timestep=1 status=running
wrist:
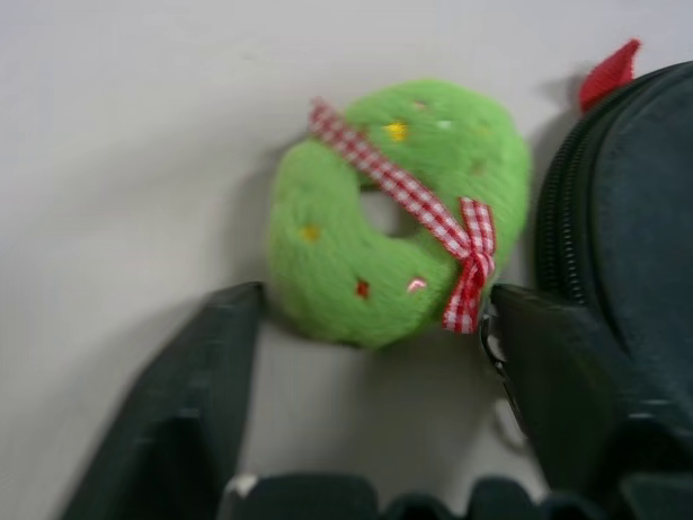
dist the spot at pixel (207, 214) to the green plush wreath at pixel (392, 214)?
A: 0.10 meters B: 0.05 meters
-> B
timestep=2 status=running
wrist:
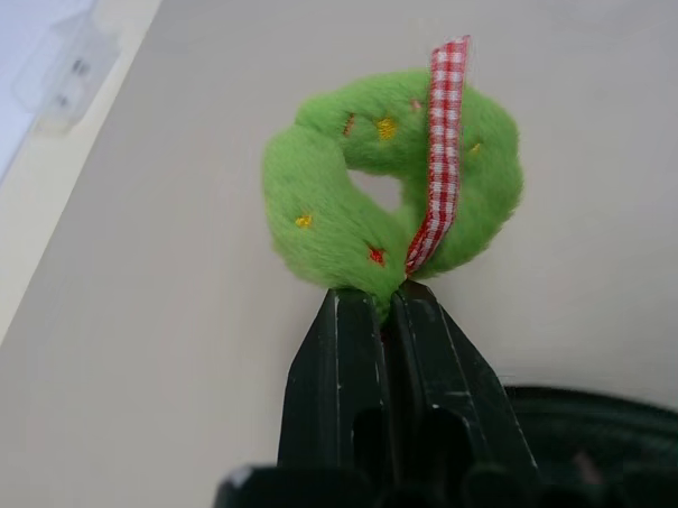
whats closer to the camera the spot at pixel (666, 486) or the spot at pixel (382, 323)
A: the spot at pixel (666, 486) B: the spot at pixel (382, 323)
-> A
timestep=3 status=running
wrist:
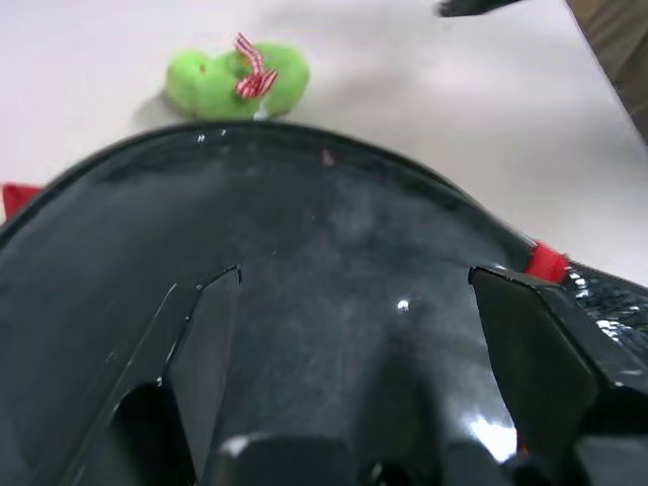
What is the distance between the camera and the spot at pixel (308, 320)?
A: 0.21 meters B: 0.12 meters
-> B
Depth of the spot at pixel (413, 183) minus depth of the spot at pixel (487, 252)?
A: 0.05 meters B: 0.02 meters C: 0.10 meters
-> B
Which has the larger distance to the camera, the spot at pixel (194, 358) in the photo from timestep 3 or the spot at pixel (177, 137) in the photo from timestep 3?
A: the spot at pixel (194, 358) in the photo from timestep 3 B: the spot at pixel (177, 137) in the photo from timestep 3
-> B
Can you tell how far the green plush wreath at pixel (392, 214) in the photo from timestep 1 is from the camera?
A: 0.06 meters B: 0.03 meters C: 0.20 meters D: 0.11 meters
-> D
